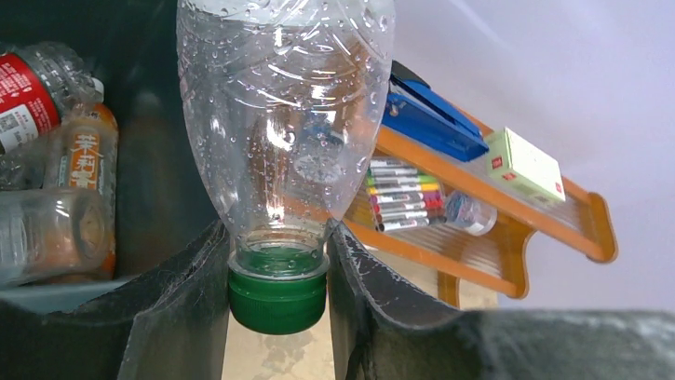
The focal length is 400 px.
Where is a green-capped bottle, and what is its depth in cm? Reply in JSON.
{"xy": [283, 119], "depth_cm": 10.1}
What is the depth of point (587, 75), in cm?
45.0
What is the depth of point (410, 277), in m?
0.747
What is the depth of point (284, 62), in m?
0.098
